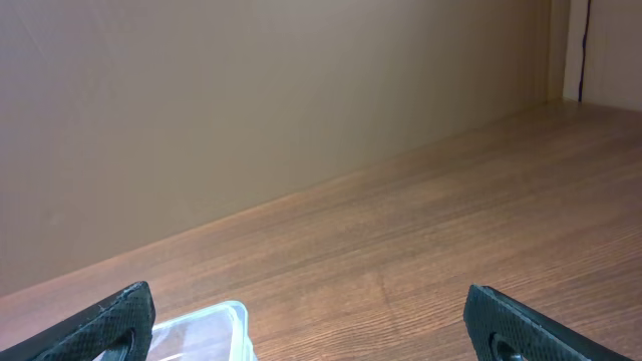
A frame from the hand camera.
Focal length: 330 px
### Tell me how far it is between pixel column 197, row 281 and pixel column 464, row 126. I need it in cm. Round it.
56cm.

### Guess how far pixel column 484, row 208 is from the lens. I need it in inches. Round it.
17in.

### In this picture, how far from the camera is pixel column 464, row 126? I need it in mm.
649mm.

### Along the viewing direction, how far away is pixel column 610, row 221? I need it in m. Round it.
0.34m.

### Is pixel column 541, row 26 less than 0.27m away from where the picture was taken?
No.

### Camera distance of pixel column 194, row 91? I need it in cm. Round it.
54cm.

